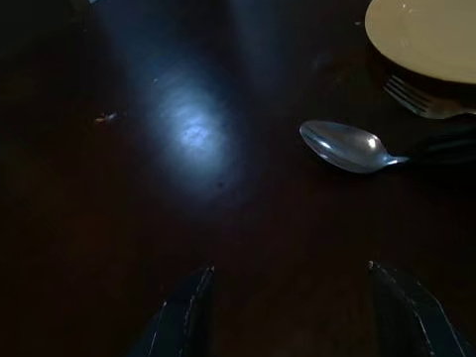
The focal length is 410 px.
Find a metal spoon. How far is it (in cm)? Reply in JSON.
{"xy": [349, 148], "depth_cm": 26.5}
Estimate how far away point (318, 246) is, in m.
0.240
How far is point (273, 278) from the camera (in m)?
0.234
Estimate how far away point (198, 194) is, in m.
0.291
